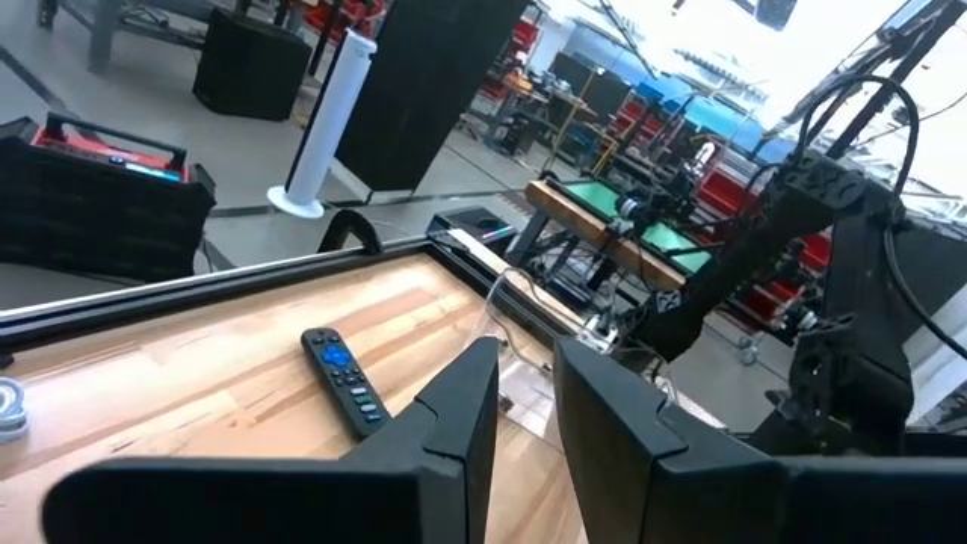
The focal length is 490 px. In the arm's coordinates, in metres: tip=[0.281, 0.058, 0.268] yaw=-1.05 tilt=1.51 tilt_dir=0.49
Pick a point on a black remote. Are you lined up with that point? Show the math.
Black remote: at (337, 369)
Going straight down, the gripper lands: below the image
Gap right in the image ≈ -0.037 m
Gap up in the image ≈ 0.297 m
Image right, in the arm's axes = (cos(yaw), sin(yaw)) = (cos(-1.05), sin(-1.05)) = (0.498, -0.867)
Image up, in the arm's axes = (-sin(yaw), cos(yaw)) = (0.867, 0.498)
Move = gap right · image right + gap up · image up = -0.037 · (0.498, -0.867) + 0.297 · (0.867, 0.498) = (0.239, 0.180) m
Goal = tip + move = (0.281, 0.058) + (0.239, 0.180) = (0.520, 0.238) m
Distance to move = √(0.239² + 0.180²) = 0.299 m
Lined up (within 0.02 m)? 0.299 ≥ 0.02, so no
